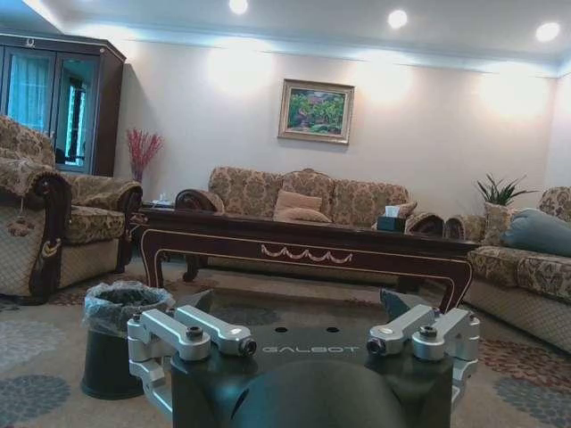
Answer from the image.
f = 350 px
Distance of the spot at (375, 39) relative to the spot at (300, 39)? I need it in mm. 817 mm
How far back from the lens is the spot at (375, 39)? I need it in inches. 148.7 in
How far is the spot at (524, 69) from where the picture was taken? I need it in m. 3.799 m
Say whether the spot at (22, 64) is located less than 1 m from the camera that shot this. no
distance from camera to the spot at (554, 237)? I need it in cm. 209.8 cm
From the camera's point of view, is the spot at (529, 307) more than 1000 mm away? yes
